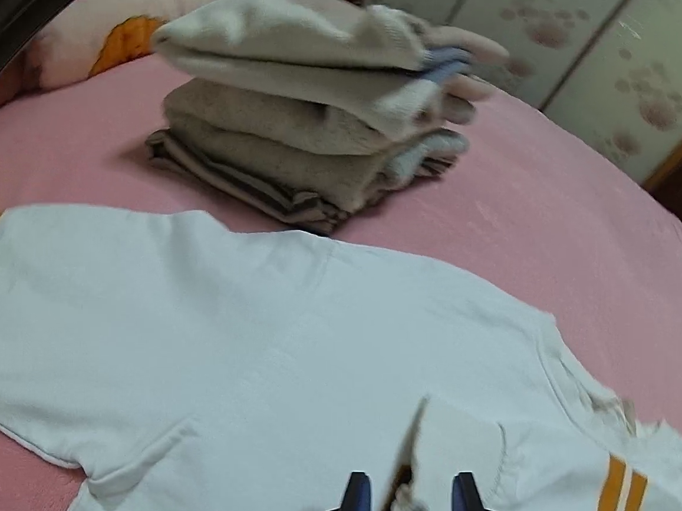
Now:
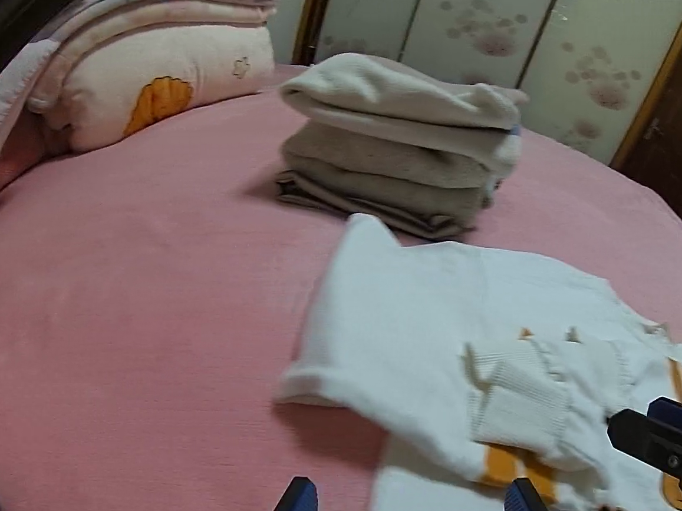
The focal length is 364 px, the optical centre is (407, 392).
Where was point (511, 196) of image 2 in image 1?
[468, 179]
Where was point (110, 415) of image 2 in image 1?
out of view
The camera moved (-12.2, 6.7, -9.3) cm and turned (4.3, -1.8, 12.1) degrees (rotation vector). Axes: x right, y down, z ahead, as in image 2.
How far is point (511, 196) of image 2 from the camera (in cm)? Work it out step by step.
Same point in image 1: (468, 179)
Lens distortion: too large to triangulate
Depth by eye ≈ 46.1 cm
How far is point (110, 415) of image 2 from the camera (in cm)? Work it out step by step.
Same point in image 1: out of view, so can't triangulate
Depth by eye ≈ 14.5 cm
